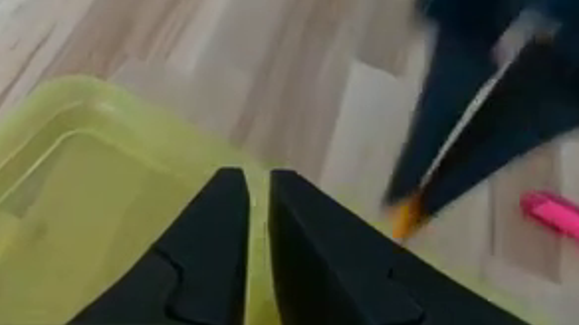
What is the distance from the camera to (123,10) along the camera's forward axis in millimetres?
384

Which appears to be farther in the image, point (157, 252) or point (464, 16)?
point (464, 16)

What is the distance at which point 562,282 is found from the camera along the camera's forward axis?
35.9cm

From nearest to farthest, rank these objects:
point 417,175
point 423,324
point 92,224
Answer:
point 423,324
point 417,175
point 92,224

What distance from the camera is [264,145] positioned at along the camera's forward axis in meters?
0.358

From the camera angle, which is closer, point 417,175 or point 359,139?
point 417,175

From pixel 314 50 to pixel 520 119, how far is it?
213 mm

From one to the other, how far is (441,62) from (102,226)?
18.8 centimetres

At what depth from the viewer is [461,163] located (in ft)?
0.715

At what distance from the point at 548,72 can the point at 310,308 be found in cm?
14.3

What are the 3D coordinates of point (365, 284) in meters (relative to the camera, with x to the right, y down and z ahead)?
(0.008, 0.012, 0.070)

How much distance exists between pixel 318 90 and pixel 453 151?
0.177 m

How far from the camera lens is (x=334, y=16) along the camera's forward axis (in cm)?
42.1

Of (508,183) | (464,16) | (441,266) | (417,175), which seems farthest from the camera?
(508,183)

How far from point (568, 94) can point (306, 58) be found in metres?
0.219

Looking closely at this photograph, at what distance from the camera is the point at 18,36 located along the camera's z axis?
35.6 centimetres

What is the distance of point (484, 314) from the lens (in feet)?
0.216

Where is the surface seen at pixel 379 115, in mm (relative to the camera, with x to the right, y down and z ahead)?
(52, -28, 388)

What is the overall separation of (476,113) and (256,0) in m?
0.233

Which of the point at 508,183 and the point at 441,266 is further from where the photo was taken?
the point at 508,183

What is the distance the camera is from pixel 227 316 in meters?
0.062

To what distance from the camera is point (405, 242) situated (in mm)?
348

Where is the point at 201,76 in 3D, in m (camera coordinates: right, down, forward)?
(-0.052, -0.051, 0.372)
